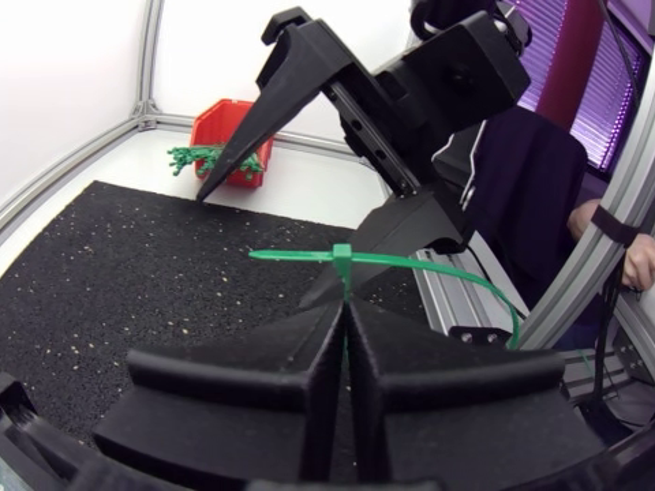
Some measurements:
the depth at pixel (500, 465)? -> about 1.0 in
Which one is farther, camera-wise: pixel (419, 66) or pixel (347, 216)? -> pixel (347, 216)
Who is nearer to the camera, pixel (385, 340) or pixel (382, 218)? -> pixel (385, 340)
